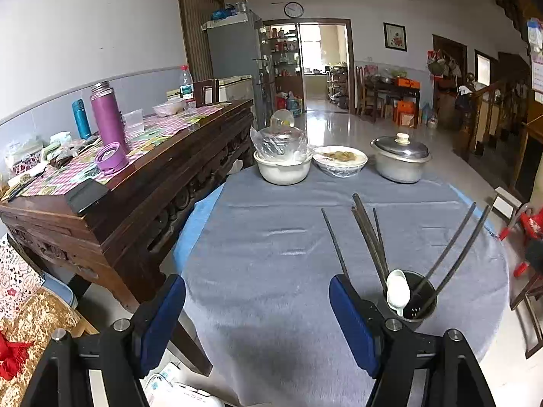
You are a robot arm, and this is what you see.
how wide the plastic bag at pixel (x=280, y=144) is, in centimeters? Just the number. 15.2
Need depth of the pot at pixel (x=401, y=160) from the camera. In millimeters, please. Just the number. 595
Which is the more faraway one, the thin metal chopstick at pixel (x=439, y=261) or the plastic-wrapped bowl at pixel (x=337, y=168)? plastic-wrapped bowl
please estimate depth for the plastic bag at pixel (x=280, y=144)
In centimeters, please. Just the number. 63.2
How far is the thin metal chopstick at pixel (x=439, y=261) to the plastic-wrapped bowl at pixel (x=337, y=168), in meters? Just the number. 0.516
